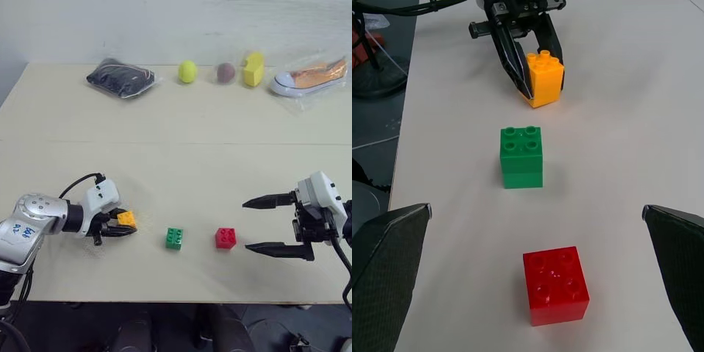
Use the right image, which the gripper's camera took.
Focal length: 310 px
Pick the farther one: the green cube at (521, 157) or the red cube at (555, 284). green cube
